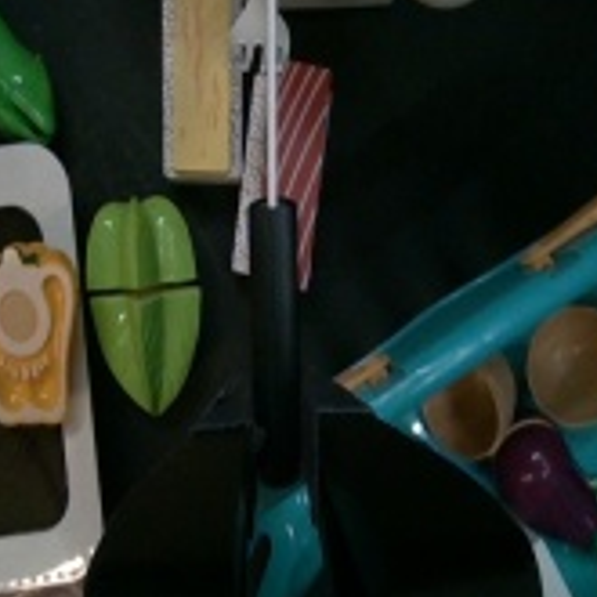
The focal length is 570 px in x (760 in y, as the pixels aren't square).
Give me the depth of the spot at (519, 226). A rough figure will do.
31 cm.
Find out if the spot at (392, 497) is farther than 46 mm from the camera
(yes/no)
Yes.
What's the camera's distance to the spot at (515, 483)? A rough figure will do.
28 cm.
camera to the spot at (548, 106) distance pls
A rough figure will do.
31 cm.
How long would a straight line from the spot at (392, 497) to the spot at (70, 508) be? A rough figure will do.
22 cm.
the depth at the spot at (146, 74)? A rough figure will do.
29 cm.
